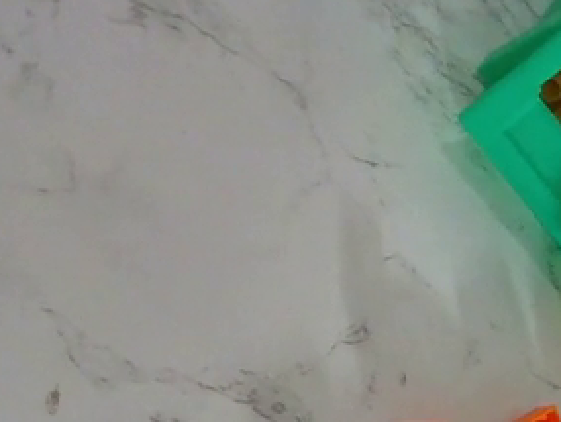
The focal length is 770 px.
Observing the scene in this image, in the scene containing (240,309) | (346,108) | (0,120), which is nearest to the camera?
(0,120)

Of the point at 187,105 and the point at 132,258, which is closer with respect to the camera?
the point at 132,258

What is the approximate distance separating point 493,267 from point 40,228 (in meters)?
0.194

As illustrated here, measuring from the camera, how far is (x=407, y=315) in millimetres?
303

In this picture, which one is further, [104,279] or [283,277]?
[283,277]

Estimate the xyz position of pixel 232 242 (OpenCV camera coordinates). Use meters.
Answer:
(-0.017, 0.012, 0.272)

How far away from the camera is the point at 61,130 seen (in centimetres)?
25.1

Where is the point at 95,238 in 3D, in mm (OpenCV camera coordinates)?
(-59, 9, 246)

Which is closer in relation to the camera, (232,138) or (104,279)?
(104,279)

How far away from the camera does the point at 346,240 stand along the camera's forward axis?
298 millimetres

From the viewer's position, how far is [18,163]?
240 millimetres

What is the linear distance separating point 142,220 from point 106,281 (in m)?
0.025

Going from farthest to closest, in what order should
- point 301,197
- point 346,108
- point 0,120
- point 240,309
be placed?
point 346,108, point 301,197, point 240,309, point 0,120

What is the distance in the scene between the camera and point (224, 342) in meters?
0.259

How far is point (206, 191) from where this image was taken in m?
0.272

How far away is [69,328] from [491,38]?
24.6 centimetres

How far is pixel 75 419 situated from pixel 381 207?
14.8cm

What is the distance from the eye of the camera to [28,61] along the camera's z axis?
252mm

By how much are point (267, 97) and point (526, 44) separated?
115mm

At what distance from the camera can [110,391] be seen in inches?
9.21

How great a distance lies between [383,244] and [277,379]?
0.244 feet

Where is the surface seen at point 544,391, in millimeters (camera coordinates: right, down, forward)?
(116, 79, 331)

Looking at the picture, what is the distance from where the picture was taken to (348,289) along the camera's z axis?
0.292m
